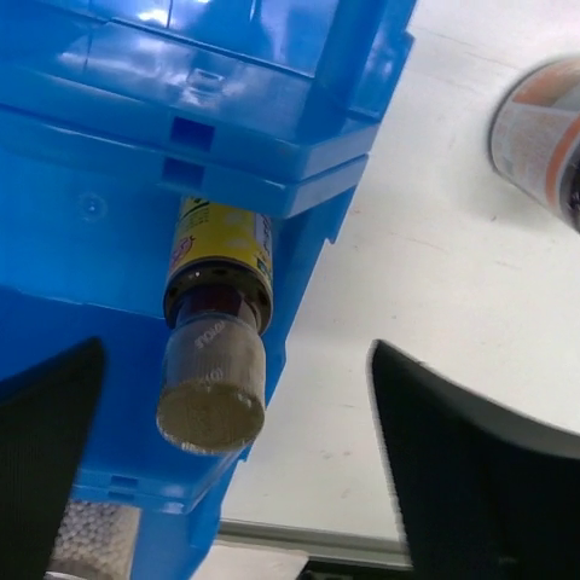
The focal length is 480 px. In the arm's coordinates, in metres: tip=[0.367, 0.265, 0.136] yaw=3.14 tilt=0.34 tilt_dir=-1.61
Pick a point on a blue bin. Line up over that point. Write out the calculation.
Blue bin: at (34, 156)
Spot straight below the gripper: (236, 349)
Gap right in the picture ≈ -0.053 m
Gap up in the picture ≈ 0.058 m
Picture right, in the arm's axes = (cos(yaw), sin(yaw)) = (cos(3.14), sin(3.14)) = (-1.000, 0.002)
Picture up, in the arm's axes = (-sin(yaw), cos(yaw)) = (-0.002, -1.000)
Move = gap right · picture right + gap up · picture up = -0.053 · (-1.000, 0.002) + 0.058 · (-0.002, -1.000) = (0.053, -0.058) m
New position = tip + move = (0.367, 0.265) + (0.053, -0.058) = (0.420, 0.207) m
Distance to move = √(0.053² + (-0.058)²) = 0.079 m
Lined up before moving (within 0.02 m)? 0.079 ≥ 0.02, so no
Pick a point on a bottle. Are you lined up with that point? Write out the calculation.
Bottle: at (566, 135)
Spot straight below the gripper: (236, 349)
Gap right in the picture ≈ 0.125 m
Gap up in the picture ≈ 0.051 m
Picture right, in the arm's axes = (cos(yaw), sin(yaw)) = (cos(3.14), sin(3.14)) = (-1.000, 0.002)
Picture up, in the arm's axes = (-sin(yaw), cos(yaw)) = (-0.002, -1.000)
Move = gap right · picture right + gap up · picture up = 0.125 · (-1.000, 0.002) + 0.051 · (-0.002, -1.000) = (-0.125, -0.051) m
New position = tip + move = (0.367, 0.265) + (-0.125, -0.051) = (0.242, 0.214) m
Distance to move = √((-0.125)² + (-0.051)²) = 0.135 m
Lined up (within 0.02 m)? 0.135 ≥ 0.02, so no
